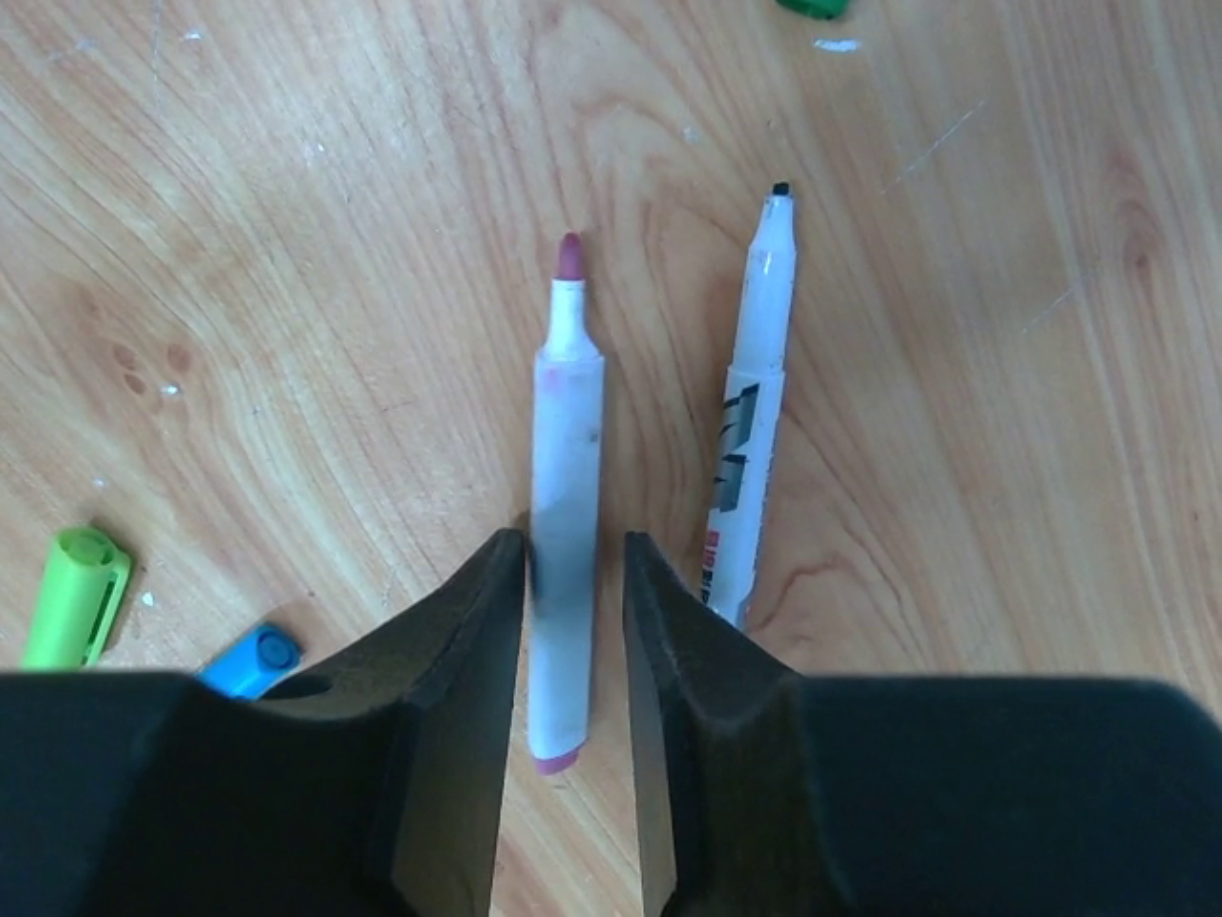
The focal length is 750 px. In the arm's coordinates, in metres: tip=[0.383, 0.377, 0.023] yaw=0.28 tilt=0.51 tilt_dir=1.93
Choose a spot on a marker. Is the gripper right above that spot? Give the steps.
Marker: pixel (757, 371)
Spot straight below the gripper: (573, 551)
Offset right in the image ≈ 0.033 m
Offset up in the image ≈ 0.038 m
Image right, in the arm's axes = (cos(yaw), sin(yaw)) = (cos(0.28), sin(0.28)) = (0.961, 0.276)
Image up, in the arm's axes = (-sin(yaw), cos(yaw)) = (-0.276, 0.961)
Move = offset right × image right + offset up × image up = 0.033 × (0.961, 0.276) + 0.038 × (-0.276, 0.961) = (0.021, 0.046) m
Target = tip + move = (0.383, 0.377) + (0.021, 0.046) = (0.404, 0.423) m
Length of the move = √(0.021² + 0.046²) = 0.051 m
Lined up (within 0.02 m)? 0.051 ≥ 0.02, so no
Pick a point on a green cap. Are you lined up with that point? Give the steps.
Green cap: pixel (86, 572)
Spot straight below the gripper: (573, 551)
Offset right in the image ≈ -0.098 m
Offset up in the image ≈ -0.005 m
Image right, in the arm's axes = (cos(yaw), sin(yaw)) = (cos(0.28), sin(0.28)) = (0.961, 0.276)
Image up, in the arm's axes = (-sin(yaw), cos(yaw)) = (-0.276, 0.961)
Move = offset right × image right + offset up × image up = -0.098 × (0.961, 0.276) + (-0.005) × (-0.276, 0.961) = (-0.093, -0.032) m
Target = tip + move = (0.383, 0.377) + (-0.093, -0.032) = (0.290, 0.345) m
Length of the move = √((-0.093)² + (-0.032)²) = 0.098 m
Lined up (within 0.02 m)? 0.098 ≥ 0.02, so no
